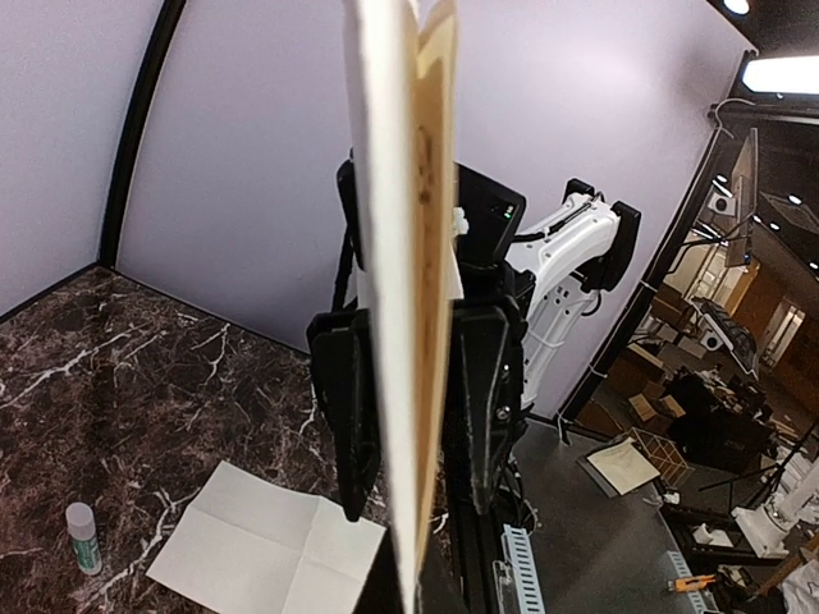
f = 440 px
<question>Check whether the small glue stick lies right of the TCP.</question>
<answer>No.</answer>
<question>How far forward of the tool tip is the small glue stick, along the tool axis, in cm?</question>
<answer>10.0 centimetres.</answer>
